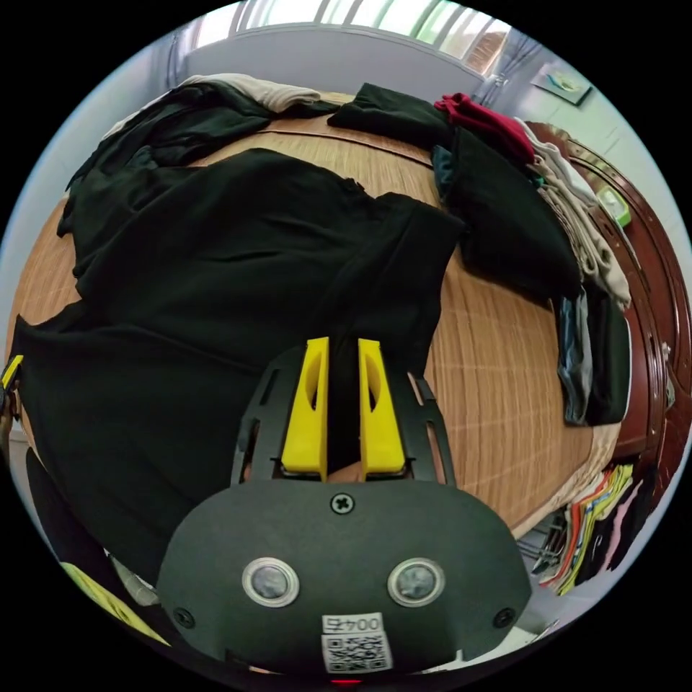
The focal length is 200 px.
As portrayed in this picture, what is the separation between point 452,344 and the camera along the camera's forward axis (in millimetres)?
208

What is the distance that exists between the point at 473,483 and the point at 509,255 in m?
0.294

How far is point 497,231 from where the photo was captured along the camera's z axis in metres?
0.191

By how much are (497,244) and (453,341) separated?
0.154 m

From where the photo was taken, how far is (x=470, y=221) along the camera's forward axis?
21.0 centimetres

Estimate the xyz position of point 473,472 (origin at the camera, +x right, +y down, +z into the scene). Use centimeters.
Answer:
(13.9, 13.6, 17.1)

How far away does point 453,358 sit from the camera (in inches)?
8.01

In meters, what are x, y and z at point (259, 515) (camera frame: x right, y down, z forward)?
(-0.023, 0.044, 0.039)

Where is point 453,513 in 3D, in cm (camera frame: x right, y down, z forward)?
(2.9, 4.4, 3.9)

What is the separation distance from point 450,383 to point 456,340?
0.051 meters

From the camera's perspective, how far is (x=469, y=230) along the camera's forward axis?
21.6 cm

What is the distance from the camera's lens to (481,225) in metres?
0.199

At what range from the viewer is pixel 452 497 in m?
0.042

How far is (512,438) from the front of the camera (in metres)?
0.192

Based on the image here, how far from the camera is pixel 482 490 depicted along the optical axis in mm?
166

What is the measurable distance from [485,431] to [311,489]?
0.226 m

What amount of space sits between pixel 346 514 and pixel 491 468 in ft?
0.779
